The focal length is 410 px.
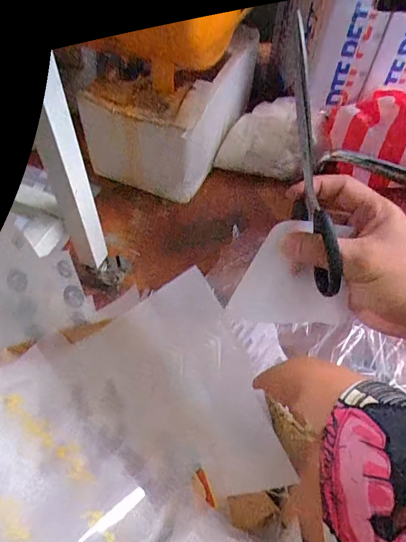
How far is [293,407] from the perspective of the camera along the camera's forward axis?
38.0 centimetres

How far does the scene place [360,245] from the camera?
28.2 cm

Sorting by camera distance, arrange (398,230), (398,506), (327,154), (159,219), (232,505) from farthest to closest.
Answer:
(159,219)
(327,154)
(232,505)
(398,506)
(398,230)

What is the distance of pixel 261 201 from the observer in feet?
3.24

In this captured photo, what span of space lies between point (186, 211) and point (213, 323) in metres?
0.70

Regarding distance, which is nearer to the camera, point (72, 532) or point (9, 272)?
point (72, 532)

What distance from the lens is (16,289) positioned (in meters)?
0.45

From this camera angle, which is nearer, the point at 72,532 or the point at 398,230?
the point at 398,230

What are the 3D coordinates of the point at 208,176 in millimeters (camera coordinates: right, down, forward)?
(12, -224, 965)

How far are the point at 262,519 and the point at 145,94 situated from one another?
75.2 cm

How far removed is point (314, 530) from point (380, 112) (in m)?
0.93

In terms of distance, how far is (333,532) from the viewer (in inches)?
13.46

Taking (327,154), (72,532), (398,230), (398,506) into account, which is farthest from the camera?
(327,154)

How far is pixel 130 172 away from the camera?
3.187 feet

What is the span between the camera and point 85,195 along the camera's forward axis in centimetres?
63.3

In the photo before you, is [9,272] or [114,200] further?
[114,200]

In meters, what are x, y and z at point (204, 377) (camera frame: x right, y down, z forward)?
(0.001, 0.095, 0.365)

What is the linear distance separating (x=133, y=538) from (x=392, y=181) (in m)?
0.87

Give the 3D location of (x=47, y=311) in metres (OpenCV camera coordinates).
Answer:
(-0.167, 0.043, 0.438)

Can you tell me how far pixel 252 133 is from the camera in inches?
42.98

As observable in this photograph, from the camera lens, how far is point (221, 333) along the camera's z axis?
13.26 inches

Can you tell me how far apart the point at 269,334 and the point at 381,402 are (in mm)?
146

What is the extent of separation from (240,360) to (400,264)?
0.473 feet
